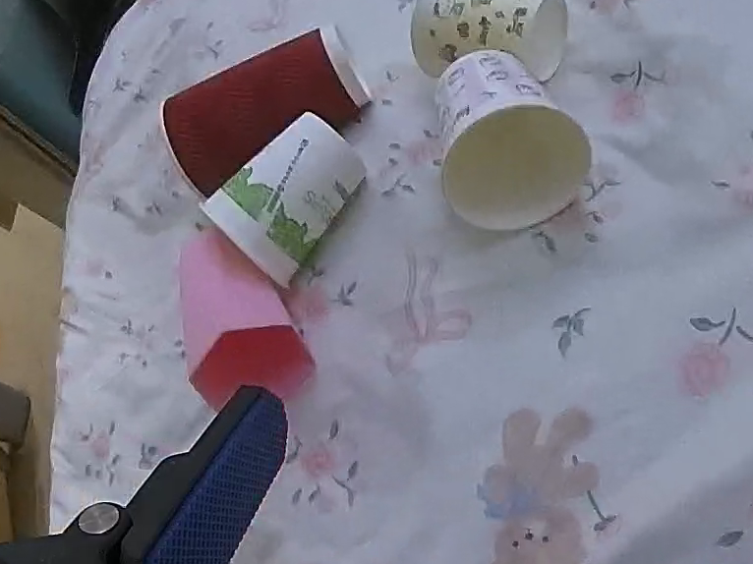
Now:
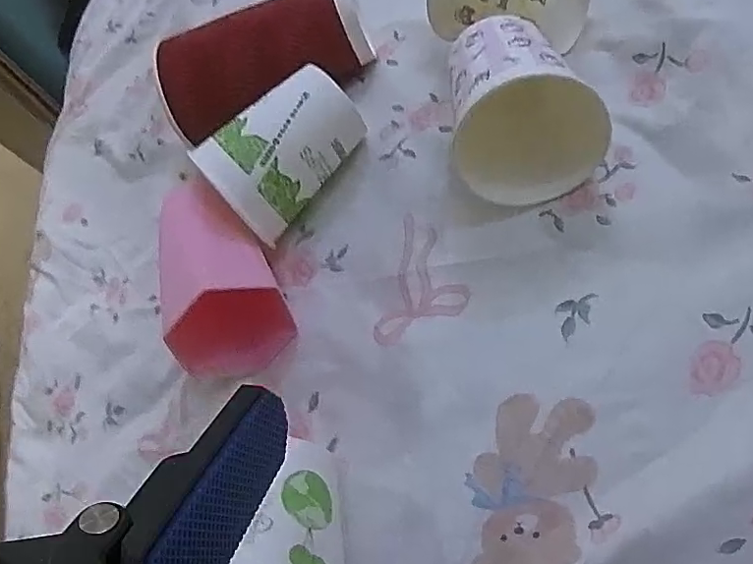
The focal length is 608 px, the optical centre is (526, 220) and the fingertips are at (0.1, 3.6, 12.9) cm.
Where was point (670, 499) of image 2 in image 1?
[669, 497]
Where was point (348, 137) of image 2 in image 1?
[349, 178]
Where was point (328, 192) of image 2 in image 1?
[335, 231]
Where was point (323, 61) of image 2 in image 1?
[319, 107]
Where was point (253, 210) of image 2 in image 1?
[264, 254]
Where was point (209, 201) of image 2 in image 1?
[224, 249]
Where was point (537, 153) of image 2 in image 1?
[522, 180]
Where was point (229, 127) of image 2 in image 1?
[236, 177]
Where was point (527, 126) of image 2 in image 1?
[510, 155]
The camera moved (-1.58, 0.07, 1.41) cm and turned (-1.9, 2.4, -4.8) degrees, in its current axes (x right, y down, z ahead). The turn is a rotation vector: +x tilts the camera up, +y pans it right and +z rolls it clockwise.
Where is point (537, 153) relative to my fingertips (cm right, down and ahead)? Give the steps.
Match in image 1: (522, 180)
Lens distortion: small
Without the rotation = (522, 180) rotated by (1.9, -2.4, 4.8) degrees = (501, 158)
Disparity in x = 501 - 537 = -36 px
Pixels from centre = 501 - 526 = -25 px
Depth = (focal length × move right - pixels from centre × move ahead) / disparity = (608 × (-1.58) - (-25) × 1.41) / (-36) = (-960.64 - (-35.25)) / (-36) = -925.39 / (-36) = 25.7 cm
Right of the camera = (x - centre x) × depth / focal length = (537 - 526) × 25.7 / 608 = 0.5 cm
Down from the camera = (y - centre y) × depth / focal length = (153 - 220) × 25.7 / 608 = -2.8 cm
Offset = (right, down, depth) - fingertips = (0.5, -2.8, 25.7) - (0.1, 3.6, 12.9) = (0.4, -6.4, 12.8) cm
Between the fingers? no
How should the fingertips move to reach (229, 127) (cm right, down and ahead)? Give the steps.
Match in image 1: (236, 177)
Lens distortion: too large to triangulate
Depth by eye ≈ 28.1 cm
Right of the camera ≈ -15.2 cm
Down from the camera ≈ -4.8 cm
Offset = (right, down, depth) - fingertips = (-15.2, -4.8, 28.1) - (0.1, 3.6, 12.9) = (-15.3, -8.4, 15.2) cm
Between the fingers? no
